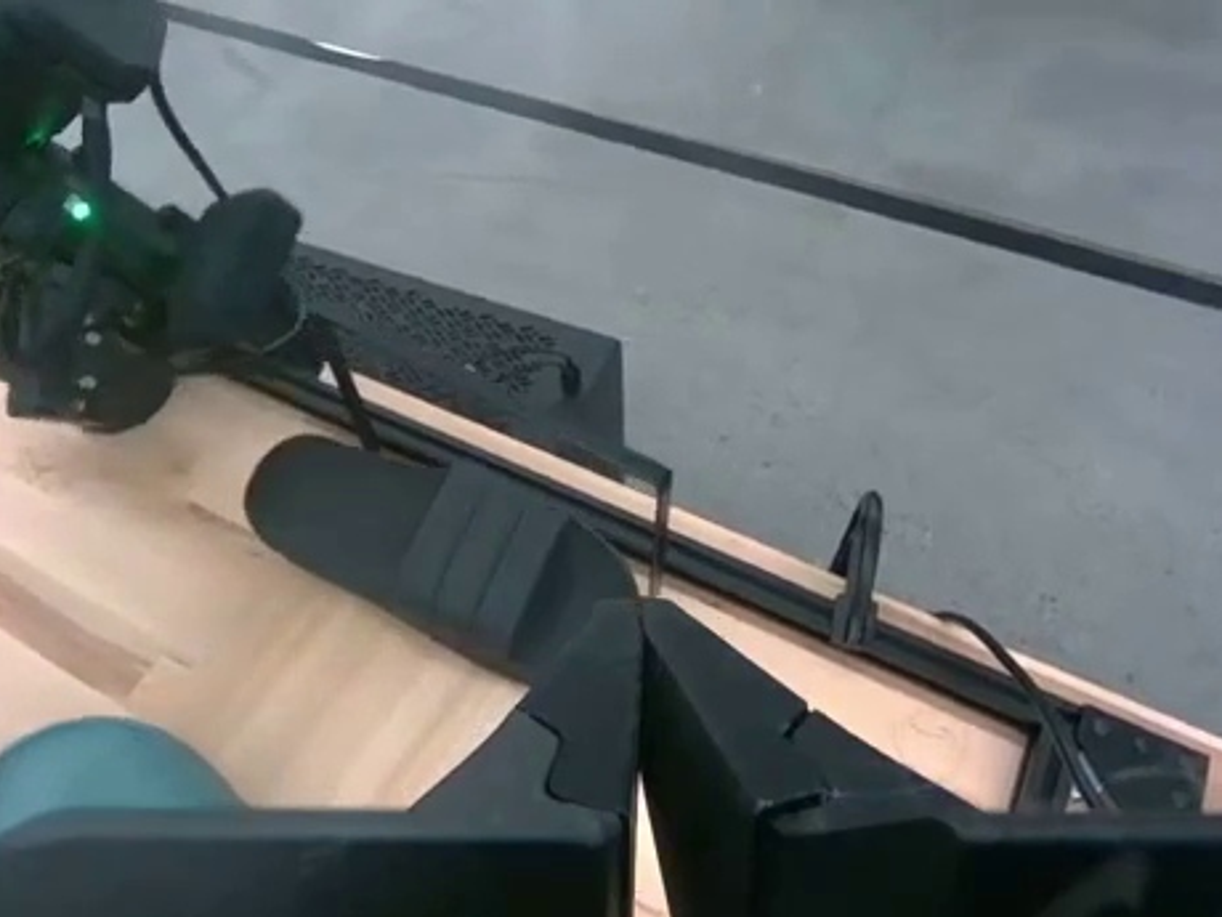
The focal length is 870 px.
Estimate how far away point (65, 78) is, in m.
0.322
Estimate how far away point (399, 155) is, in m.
2.150
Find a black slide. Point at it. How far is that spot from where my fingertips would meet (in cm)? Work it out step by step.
Where the fingertips would meet: pixel (635, 632), depth ~ 10.9 cm
Black slide: pixel (447, 543), depth ~ 43.7 cm
Forward = object depth - fingertip depth = 43.7 - 10.9 = 32.8 cm
Right of the fingertips ~ -6.3 cm
Down from the fingertips ~ 1.1 cm
Distance = sqrt(forward**2 + right**2 + down**2) = sqrt(32.8**2 + (-6.3)**2 + 1.1**2) = 33.4 cm
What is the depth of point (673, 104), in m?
2.177
